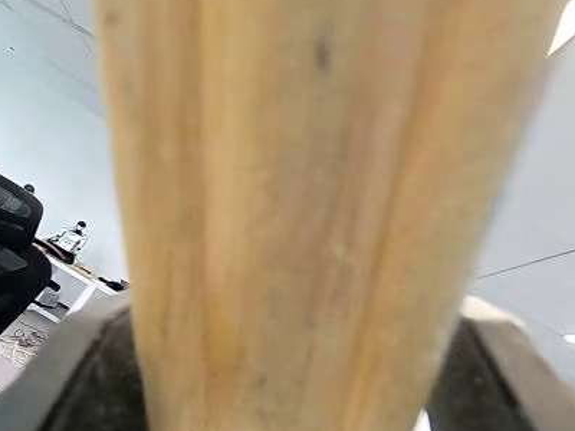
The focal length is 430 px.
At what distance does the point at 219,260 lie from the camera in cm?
5.6

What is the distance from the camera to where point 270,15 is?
0.04 meters

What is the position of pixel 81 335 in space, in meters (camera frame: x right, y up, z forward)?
(-0.031, -0.018, 0.064)

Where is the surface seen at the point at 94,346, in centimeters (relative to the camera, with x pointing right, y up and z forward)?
(-2.9, -1.9, 6.2)

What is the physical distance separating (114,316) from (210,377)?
0.02 meters

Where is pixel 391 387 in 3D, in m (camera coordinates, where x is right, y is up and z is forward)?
(0.015, -0.025, 0.062)

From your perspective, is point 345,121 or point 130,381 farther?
point 130,381

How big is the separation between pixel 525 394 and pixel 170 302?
50mm

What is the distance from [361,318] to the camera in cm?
5.6

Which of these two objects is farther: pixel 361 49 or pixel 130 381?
pixel 130 381

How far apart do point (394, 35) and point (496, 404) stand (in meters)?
0.05

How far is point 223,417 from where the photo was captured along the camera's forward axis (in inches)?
2.58

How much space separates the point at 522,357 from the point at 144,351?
56 mm

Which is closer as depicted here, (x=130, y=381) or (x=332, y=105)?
(x=332, y=105)

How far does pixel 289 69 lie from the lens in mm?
44

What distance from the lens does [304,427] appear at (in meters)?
0.07

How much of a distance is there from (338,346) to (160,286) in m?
0.03

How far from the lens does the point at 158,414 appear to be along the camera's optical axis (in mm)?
69

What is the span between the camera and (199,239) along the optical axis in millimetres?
56

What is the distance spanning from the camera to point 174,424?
6.8 centimetres
